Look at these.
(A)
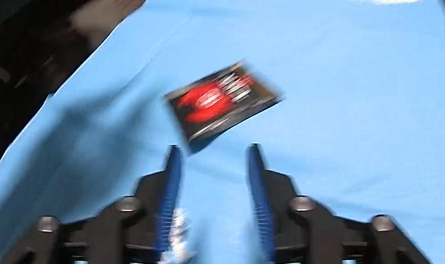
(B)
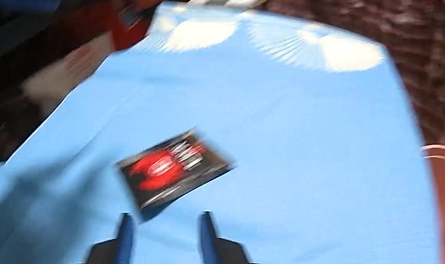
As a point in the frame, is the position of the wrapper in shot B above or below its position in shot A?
below

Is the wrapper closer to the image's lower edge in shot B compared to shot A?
yes

